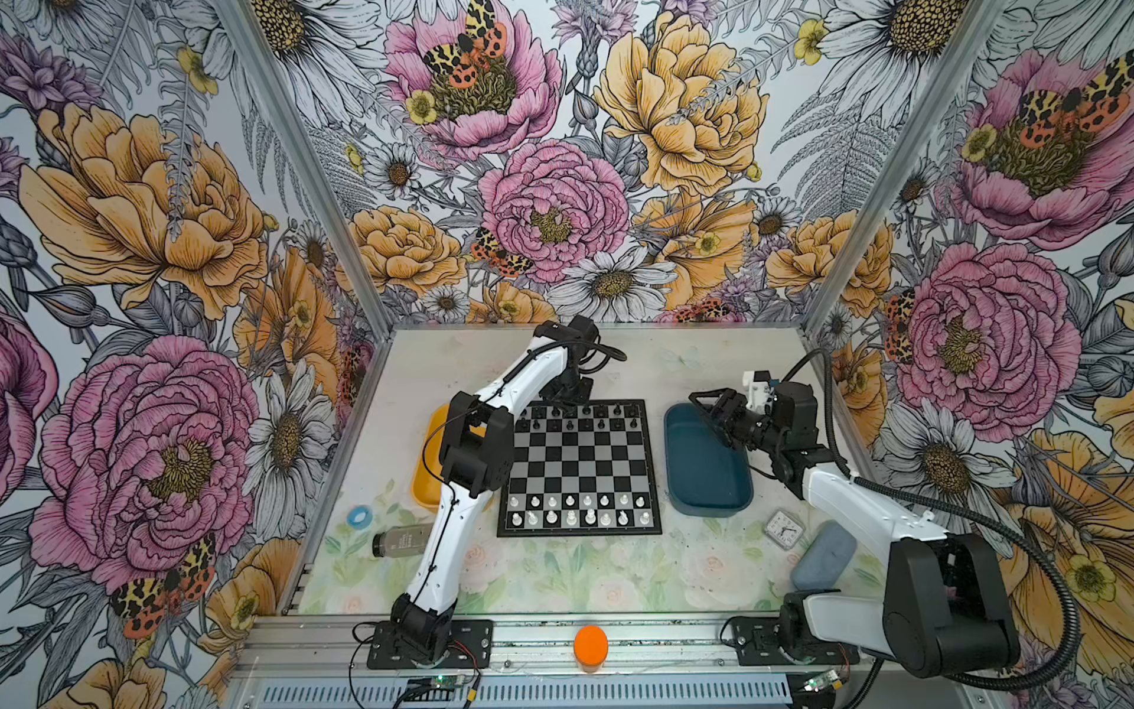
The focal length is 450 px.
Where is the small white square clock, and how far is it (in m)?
(782, 528), 0.863 m
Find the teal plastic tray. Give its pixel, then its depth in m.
(708, 475), 0.932 m
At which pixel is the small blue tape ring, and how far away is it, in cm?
(359, 517), 89.9 cm
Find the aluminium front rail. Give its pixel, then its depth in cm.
(302, 645), 76.9 cm
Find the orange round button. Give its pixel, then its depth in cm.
(590, 644), 67.0 cm
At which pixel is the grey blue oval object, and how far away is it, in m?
(824, 560), 0.812 m
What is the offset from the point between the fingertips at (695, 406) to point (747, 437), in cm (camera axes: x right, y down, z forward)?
6.0, 4.3, -10.9
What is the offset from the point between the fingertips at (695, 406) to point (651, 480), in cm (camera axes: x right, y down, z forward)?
-7.7, 15.6, 5.9
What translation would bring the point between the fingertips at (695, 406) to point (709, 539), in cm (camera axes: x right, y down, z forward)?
2.6, 25.7, 0.0
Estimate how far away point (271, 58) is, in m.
0.78
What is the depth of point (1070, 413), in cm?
61.7
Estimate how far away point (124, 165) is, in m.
0.56
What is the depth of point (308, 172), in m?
0.90
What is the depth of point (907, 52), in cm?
78.9
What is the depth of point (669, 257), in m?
1.11
